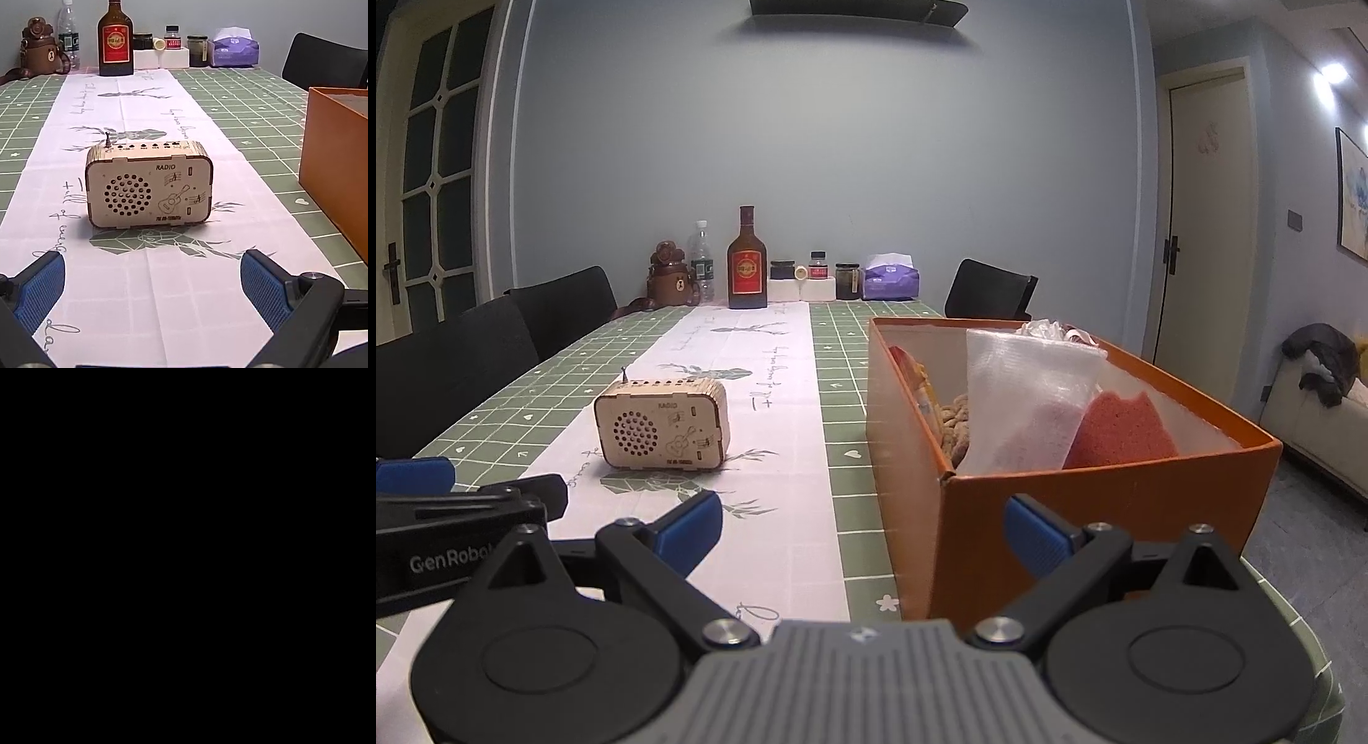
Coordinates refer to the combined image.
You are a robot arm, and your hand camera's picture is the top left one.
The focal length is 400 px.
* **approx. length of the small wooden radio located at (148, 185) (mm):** 116
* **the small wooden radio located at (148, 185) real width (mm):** 80
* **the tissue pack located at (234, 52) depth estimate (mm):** 1176
